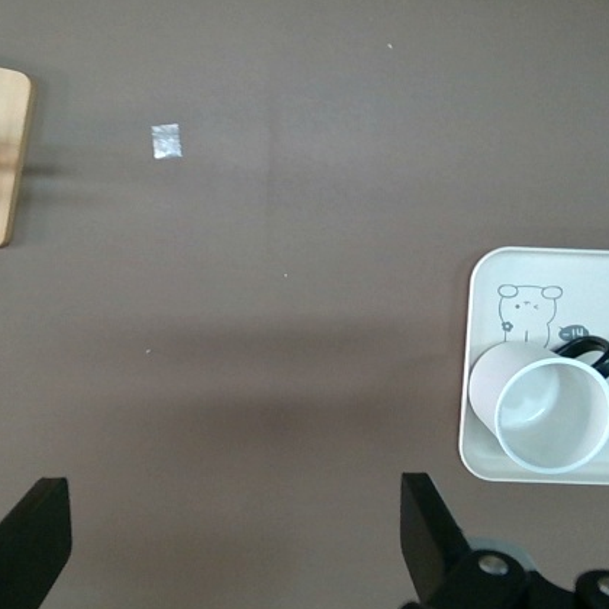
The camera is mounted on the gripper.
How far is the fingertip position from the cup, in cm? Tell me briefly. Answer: Distance from the fingertips to the cup: 44.9 centimeters.
